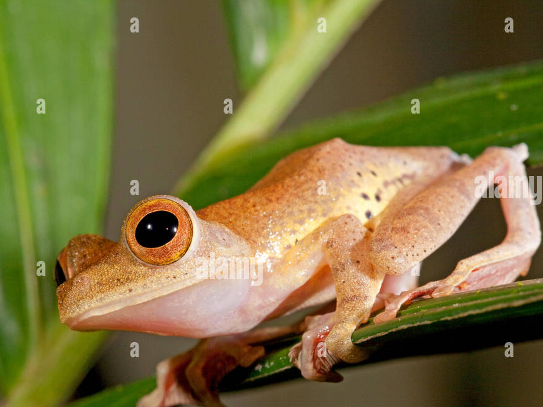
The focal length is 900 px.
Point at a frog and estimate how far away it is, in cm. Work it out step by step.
Pixel: (296, 261)
Edge pixels: (65, 323), (529, 193)
Span in the image = √((529 - 65)² + (323 - 193)²) = 482 px
Physical span ≈ 5.5 cm
Depth = focal length × physical span / span in the image = 900 × 5.5 / 482 = 10.3 cm
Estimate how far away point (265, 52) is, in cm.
13.2
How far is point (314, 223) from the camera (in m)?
0.106
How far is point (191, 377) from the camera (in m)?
0.109
